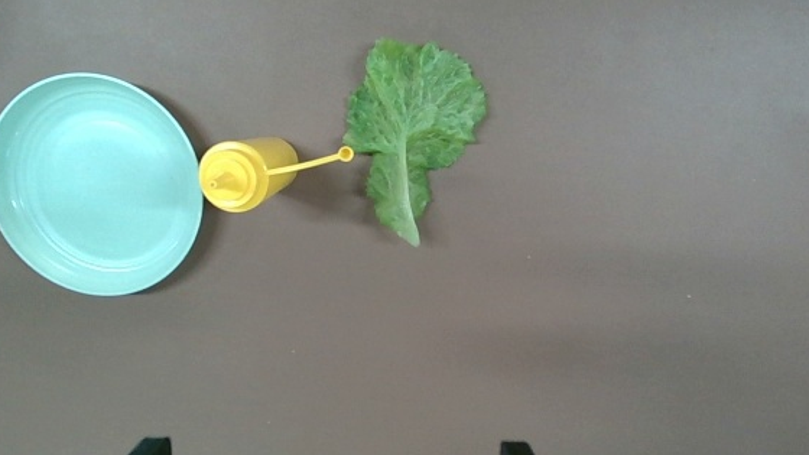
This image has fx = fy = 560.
Prompt: How wide is the mint green plate, so I know how far to open the claw in metres? Number only.
Response: 0.200

